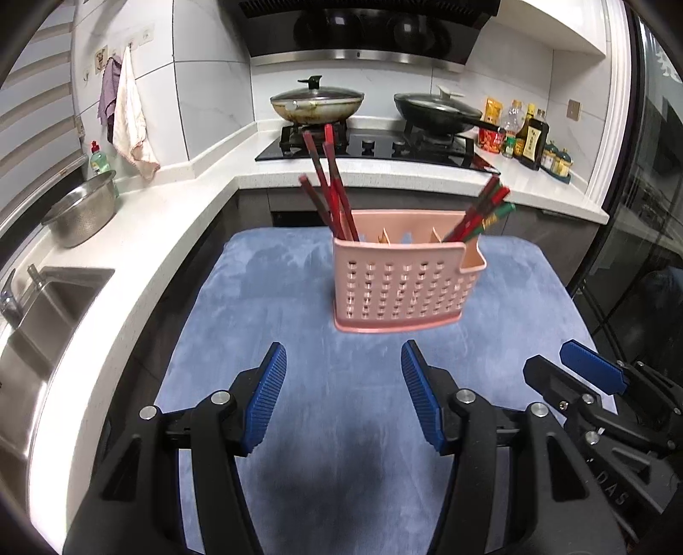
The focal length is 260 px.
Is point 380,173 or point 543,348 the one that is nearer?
point 543,348

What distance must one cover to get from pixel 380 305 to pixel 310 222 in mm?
483

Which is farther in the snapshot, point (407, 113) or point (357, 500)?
point (407, 113)

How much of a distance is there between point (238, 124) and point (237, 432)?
3.593 feet

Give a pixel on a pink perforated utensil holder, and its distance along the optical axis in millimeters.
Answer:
(401,281), 281 millimeters

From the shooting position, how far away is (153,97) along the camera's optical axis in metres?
0.438

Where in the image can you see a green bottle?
[100,157]

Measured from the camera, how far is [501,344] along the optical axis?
1.051 feet

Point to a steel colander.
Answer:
[85,209]

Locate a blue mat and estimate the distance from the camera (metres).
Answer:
(298,342), 0.334 metres

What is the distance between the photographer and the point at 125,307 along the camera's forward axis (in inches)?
11.17

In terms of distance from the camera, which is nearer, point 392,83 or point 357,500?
point 357,500

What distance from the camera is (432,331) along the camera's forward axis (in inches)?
13.51

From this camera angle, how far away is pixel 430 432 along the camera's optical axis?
71 mm

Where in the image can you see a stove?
[375,145]

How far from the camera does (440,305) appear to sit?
324 millimetres

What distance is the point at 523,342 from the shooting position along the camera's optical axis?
1.048 ft

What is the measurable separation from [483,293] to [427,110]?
0.618 meters

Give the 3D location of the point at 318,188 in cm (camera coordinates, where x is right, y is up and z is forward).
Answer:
(-6.0, 22.7, 64.9)

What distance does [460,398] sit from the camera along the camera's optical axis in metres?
0.074

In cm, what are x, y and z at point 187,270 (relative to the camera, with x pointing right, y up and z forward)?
(-29.5, 1.2, 43.8)

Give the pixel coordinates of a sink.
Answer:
(48, 307)

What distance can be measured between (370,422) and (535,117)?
47.43 inches
